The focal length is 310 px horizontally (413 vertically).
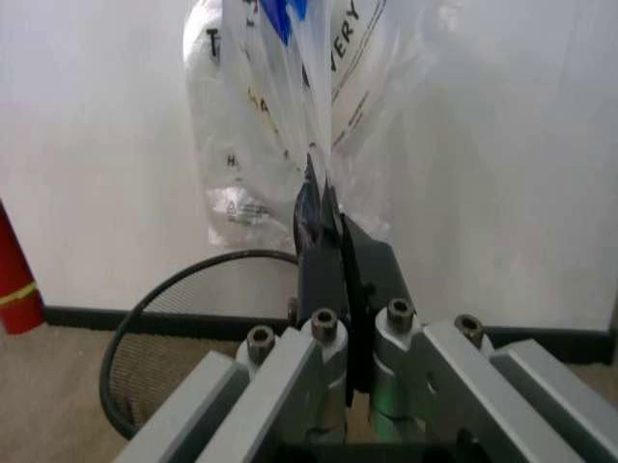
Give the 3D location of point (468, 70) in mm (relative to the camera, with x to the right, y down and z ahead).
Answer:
(238, -176, 457)

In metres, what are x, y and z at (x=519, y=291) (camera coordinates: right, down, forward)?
(0.372, 0.079, 0.545)

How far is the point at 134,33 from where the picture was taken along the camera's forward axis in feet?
1.812

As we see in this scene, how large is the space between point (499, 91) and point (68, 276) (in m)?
0.984

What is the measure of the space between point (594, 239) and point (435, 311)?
25.5 centimetres

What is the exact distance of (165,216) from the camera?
2.175 feet

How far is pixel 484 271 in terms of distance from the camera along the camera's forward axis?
0.547 metres

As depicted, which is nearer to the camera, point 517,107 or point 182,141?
point 517,107

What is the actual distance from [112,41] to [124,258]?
35.3cm

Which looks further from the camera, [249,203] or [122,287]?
[122,287]

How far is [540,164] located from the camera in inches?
18.71

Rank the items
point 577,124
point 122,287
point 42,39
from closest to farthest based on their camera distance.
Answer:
1. point 577,124
2. point 42,39
3. point 122,287

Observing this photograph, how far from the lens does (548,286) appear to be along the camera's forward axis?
531 mm

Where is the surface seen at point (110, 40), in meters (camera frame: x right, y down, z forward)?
(-0.355, -0.259, 0.567)

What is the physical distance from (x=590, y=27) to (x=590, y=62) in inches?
1.31

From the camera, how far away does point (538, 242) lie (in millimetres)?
512

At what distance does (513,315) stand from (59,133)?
0.938 meters

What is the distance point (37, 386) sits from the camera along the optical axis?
698 mm

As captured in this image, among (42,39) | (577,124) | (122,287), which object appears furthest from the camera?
(122,287)

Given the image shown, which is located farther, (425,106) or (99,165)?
(99,165)

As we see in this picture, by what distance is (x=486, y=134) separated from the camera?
1.570 feet

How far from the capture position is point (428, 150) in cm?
50.4

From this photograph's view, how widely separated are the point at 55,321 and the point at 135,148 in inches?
20.84
